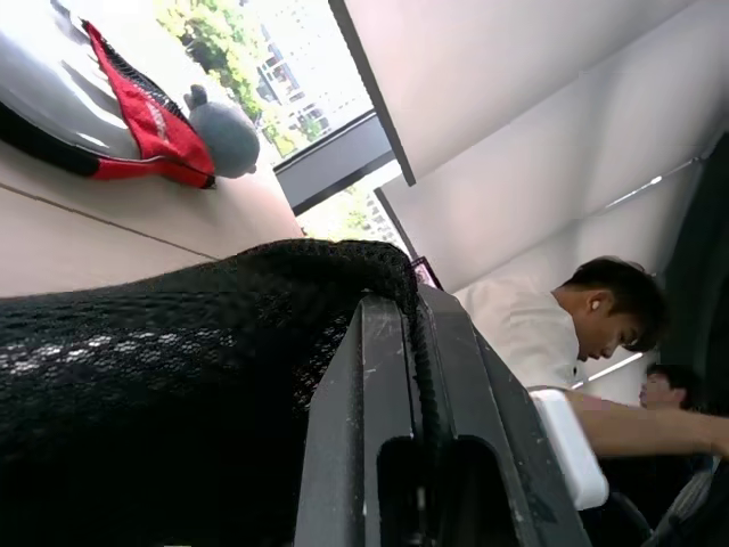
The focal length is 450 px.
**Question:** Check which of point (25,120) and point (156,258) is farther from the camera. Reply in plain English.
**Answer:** Farther: point (156,258)

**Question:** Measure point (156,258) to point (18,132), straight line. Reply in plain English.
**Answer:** roughly 0.096 meters

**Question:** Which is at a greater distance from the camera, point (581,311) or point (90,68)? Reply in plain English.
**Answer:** Point (581,311).

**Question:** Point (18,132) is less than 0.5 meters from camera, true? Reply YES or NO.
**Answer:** YES

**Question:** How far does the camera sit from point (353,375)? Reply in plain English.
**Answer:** Roughly 0.065 meters.

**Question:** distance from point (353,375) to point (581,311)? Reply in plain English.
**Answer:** It's about 1.002 meters.

